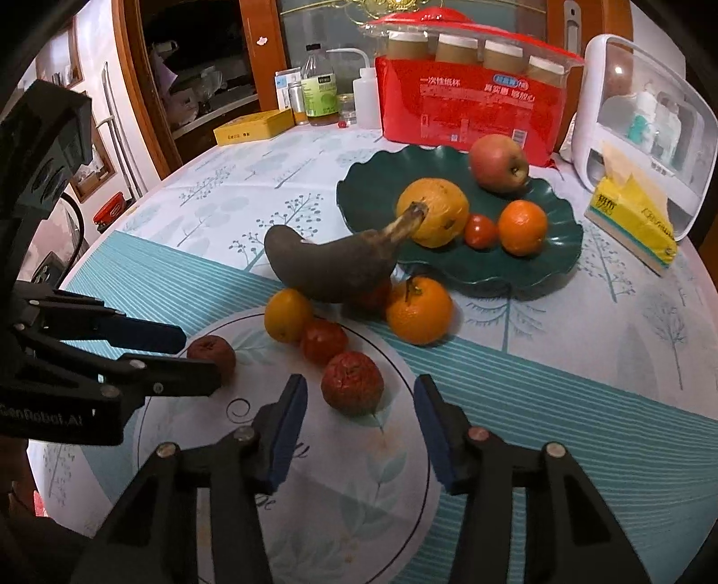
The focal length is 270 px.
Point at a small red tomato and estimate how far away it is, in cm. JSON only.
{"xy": [324, 342], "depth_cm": 14.9}
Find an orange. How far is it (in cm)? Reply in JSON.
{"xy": [420, 310], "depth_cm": 14.7}
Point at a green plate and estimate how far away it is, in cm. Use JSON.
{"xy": [557, 265], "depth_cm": 17.1}
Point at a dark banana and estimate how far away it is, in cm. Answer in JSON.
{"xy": [332, 265], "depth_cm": 14.0}
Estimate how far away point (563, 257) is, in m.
0.18
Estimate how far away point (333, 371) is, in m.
0.13
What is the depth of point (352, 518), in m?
0.11
